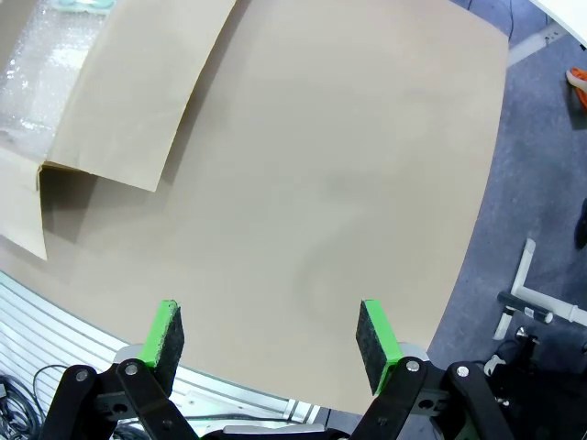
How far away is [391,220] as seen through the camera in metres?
0.383

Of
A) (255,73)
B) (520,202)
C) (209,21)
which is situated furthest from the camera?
(520,202)

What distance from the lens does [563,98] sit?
51.13 inches

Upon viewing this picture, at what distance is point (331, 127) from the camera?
374 millimetres

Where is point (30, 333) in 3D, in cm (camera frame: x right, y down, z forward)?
(-56.2, 22.8, 51.8)

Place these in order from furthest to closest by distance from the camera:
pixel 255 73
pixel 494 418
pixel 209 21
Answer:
pixel 255 73
pixel 209 21
pixel 494 418

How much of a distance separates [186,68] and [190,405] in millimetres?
550

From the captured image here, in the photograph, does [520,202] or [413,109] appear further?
[520,202]

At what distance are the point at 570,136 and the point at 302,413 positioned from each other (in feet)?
6.181

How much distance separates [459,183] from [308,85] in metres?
0.224

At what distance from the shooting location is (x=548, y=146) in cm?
130.2

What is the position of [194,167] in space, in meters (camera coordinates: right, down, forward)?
(-0.116, -0.069, 0.370)

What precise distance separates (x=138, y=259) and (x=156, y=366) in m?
0.321

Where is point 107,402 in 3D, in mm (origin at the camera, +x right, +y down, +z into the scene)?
(-57, 54, 79)

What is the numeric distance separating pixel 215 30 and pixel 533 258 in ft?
5.414

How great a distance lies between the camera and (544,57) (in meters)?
1.282

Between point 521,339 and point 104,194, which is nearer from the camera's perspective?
point 104,194

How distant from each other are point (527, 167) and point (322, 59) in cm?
143.4

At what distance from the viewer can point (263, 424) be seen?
1.759 feet

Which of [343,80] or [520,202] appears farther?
[520,202]

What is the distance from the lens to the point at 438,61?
1.227ft

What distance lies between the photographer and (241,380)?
0.388m

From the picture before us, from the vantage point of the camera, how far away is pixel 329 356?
1.279 feet
